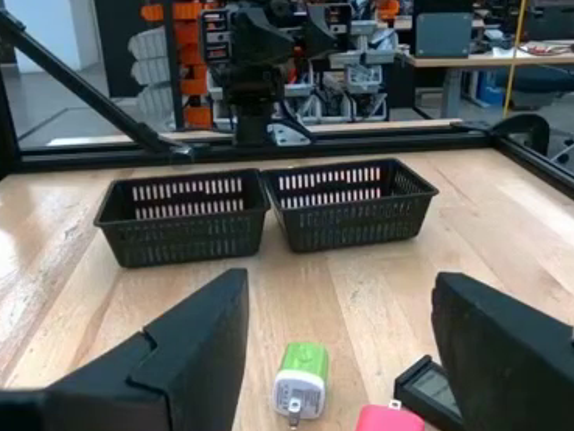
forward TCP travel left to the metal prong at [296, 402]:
4.9 inches
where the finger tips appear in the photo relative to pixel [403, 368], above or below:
above
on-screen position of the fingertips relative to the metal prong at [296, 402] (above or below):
above
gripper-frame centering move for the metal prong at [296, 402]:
0.3 inches left, then 5.7 inches down
